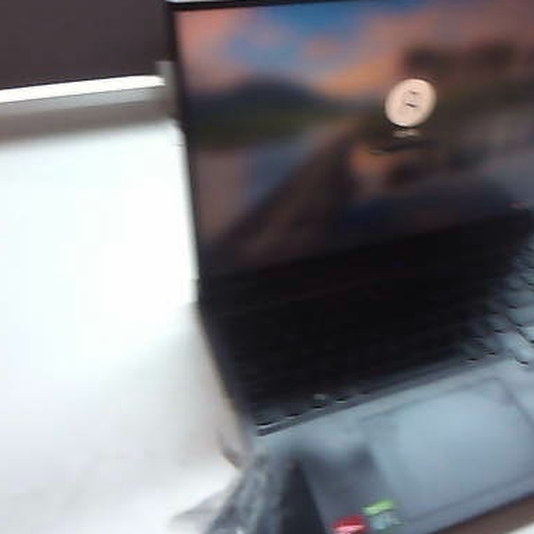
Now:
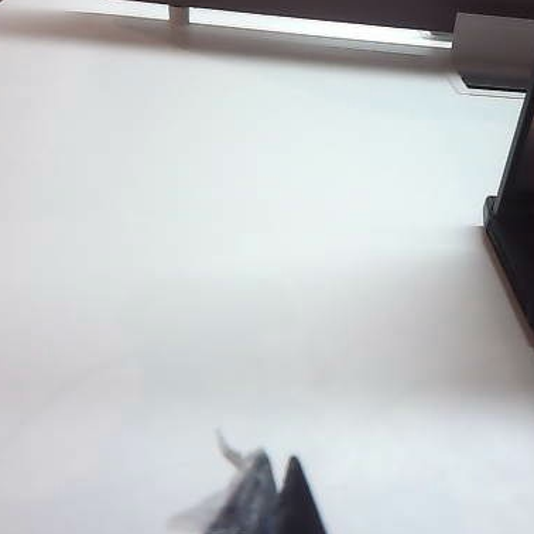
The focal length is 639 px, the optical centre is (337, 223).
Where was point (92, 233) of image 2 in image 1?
out of view
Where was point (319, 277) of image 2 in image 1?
[60, 402]
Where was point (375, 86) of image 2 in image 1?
[95, 155]
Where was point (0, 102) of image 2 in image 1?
out of view
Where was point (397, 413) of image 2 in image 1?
[130, 508]
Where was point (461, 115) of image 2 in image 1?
[176, 171]
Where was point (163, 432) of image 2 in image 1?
out of view
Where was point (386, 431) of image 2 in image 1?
[122, 527]
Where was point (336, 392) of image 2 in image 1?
[82, 508]
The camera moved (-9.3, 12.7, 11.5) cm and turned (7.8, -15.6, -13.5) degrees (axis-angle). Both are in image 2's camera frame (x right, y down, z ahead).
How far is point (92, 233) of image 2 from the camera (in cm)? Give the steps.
Match in image 1: out of view, so can't triangulate
Estimated depth ~ 38.2 cm
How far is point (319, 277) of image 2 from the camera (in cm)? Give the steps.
Match in image 1: (60, 402)
Lens distortion: small
Corrected for the turn = (60, 402) rotated by (-7.8, 15.6, 13.5) degrees = (199, 432)
Disparity in y = 432 - 277 = 155 px
Pixels from centre = 432 - 223 = 209 px
Depth = (focal length * move down - pixels from centre * move ahead) / disparity = (639 * 12.7 - 209 * 11.5) / 155 = (8115.3 - 2403.5) / 155 = 5711.8 / 155 = 36.9 cm
